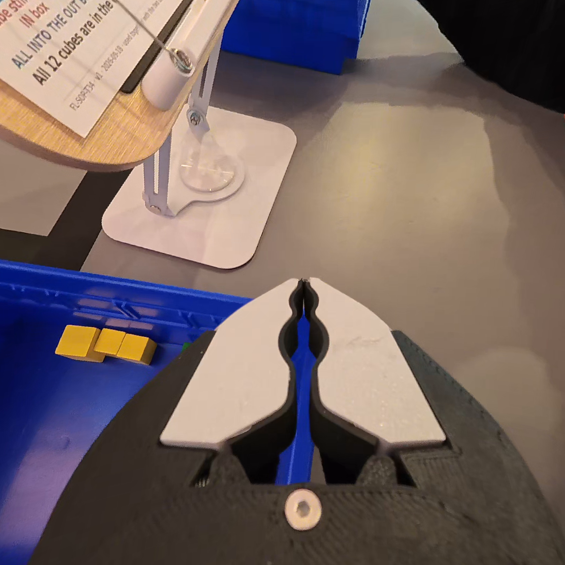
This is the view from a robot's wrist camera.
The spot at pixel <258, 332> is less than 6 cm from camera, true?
no
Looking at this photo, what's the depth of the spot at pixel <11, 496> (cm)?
22.4 cm
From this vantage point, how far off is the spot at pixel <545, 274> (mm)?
312 mm
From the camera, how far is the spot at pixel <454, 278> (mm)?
310 mm
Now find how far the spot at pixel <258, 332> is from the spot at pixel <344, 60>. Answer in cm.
54.2 cm
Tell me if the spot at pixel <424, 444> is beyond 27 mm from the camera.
yes
